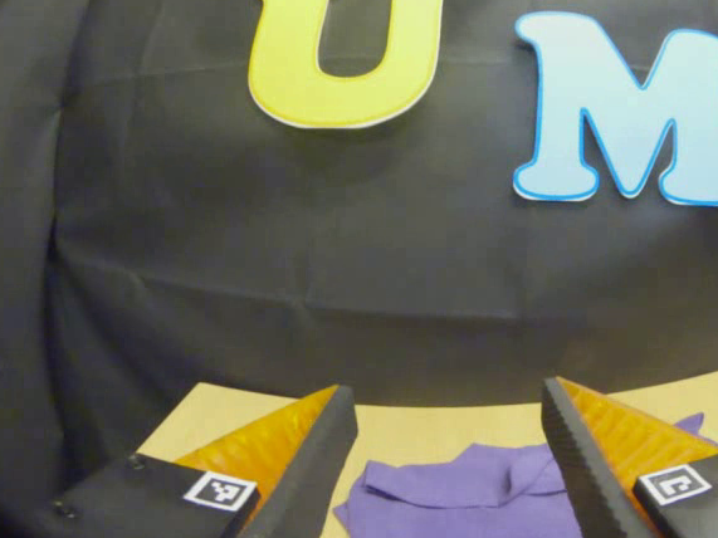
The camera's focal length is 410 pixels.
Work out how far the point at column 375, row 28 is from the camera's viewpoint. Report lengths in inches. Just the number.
21.4
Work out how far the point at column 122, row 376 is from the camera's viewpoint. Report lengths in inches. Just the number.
31.9
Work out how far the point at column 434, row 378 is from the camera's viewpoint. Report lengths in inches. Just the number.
25.1
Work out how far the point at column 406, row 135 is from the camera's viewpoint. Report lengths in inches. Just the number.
21.9
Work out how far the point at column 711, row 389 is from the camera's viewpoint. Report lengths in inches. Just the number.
20.3
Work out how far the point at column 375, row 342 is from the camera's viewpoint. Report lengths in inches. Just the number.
25.1
